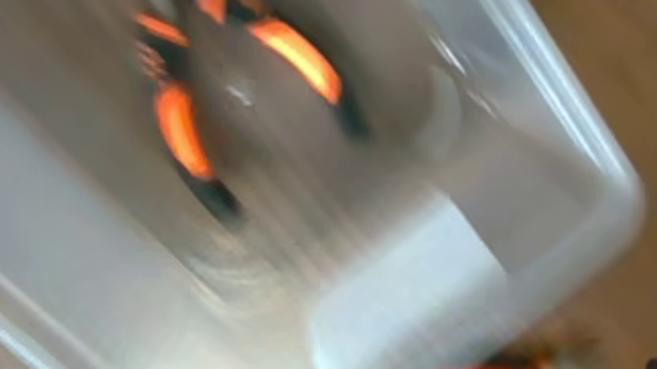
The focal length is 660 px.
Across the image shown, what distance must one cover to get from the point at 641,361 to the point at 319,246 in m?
0.19

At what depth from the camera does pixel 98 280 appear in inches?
12.26

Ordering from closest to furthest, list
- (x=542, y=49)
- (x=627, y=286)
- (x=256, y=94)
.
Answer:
1. (x=542, y=49)
2. (x=256, y=94)
3. (x=627, y=286)

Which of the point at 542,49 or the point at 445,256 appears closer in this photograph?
the point at 542,49

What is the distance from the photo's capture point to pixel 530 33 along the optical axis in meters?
0.19

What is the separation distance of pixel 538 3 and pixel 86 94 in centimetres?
20.2

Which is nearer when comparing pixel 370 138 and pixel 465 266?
pixel 465 266

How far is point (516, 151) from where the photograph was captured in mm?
313

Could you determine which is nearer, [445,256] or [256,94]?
[445,256]

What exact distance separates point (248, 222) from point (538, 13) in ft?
0.53

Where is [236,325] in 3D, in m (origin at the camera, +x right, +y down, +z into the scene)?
(-0.046, 0.069, 0.329)

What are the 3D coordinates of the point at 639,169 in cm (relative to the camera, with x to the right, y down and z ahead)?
(15.2, -0.8, 32.4)

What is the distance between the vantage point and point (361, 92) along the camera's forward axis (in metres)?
0.29

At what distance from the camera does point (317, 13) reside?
0.912ft

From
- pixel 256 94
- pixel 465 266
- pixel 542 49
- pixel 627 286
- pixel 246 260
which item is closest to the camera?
pixel 542 49

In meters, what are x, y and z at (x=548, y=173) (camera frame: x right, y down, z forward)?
(0.079, -0.004, 0.238)

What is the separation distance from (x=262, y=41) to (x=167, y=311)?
139mm

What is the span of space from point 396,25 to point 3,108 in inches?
6.82

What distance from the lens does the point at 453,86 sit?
296mm

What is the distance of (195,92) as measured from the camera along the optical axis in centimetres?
28.4

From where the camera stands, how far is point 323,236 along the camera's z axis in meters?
0.32

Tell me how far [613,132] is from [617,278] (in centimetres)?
8.0

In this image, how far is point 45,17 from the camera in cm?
26.6
